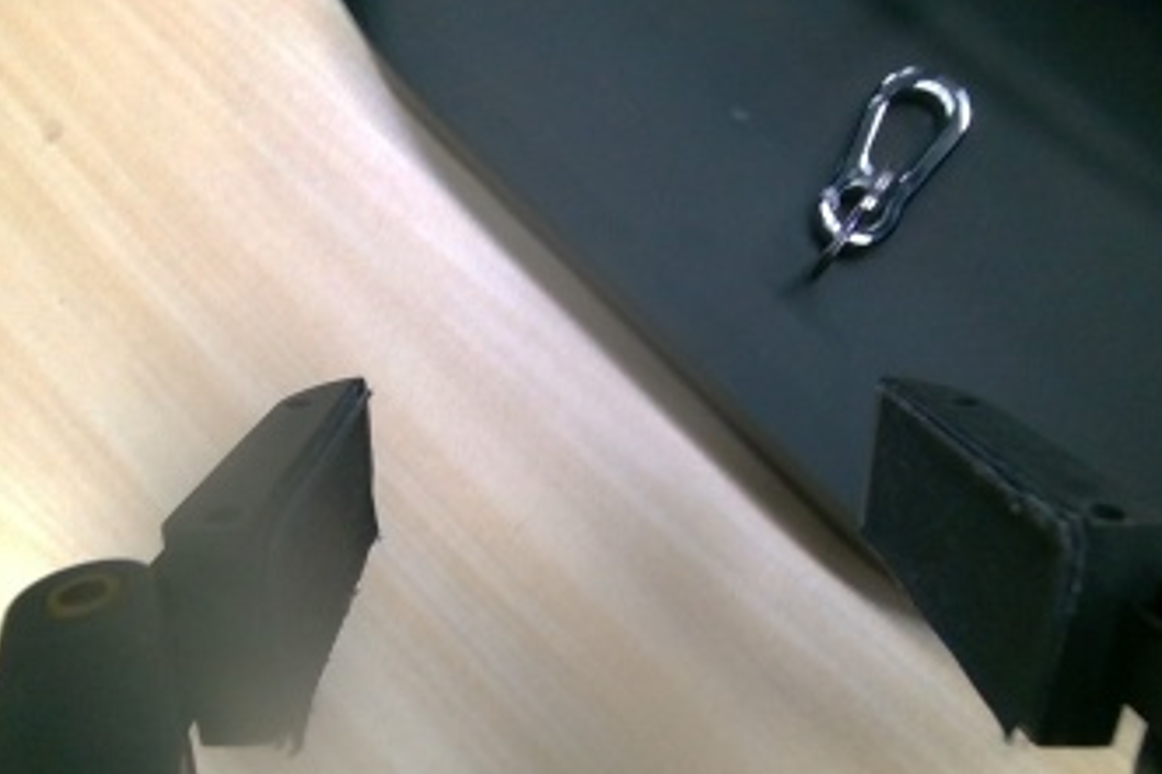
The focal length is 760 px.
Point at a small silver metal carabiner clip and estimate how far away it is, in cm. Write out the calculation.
Pixel: (859, 211)
Edges: (847, 153), (909, 199)
Size in the image = sqrt((909 - 847)^2 + (199 - 153)^2) = 77 px
True size: about 1.8 cm
Depth = focal length * true size / size in the image = 760 * 1.8 / 77 = 17.8 cm
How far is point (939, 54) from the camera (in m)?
0.187
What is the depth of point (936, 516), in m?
0.085
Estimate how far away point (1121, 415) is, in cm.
17.0
